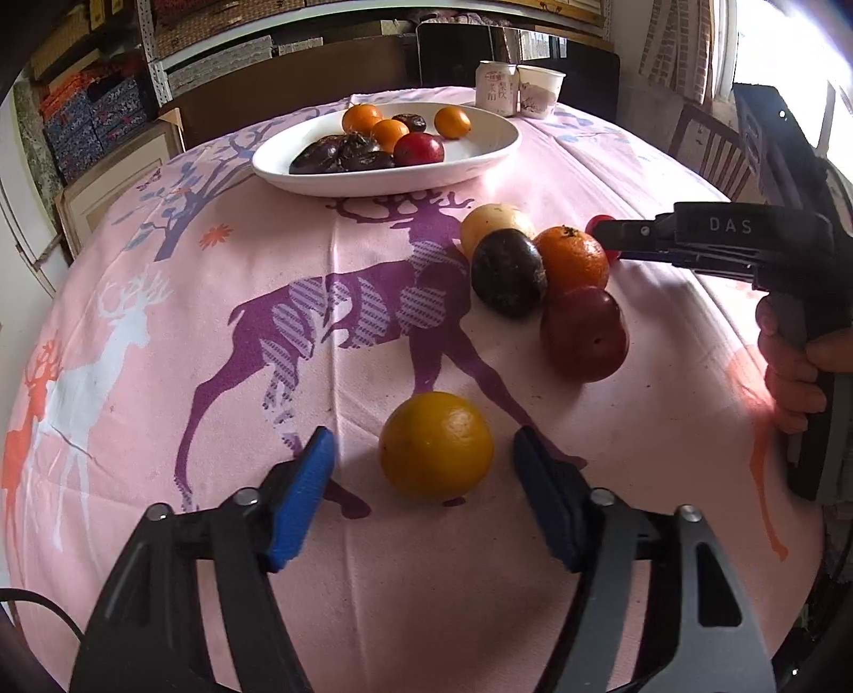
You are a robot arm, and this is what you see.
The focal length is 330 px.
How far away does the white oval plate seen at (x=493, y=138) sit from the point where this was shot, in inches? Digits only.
11.0

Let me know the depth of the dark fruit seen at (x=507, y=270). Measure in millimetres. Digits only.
135

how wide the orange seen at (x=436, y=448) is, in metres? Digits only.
0.036

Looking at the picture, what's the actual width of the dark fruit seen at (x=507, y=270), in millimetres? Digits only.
39

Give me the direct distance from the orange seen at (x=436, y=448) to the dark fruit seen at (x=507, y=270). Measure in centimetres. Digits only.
8.2

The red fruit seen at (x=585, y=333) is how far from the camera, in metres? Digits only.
0.116

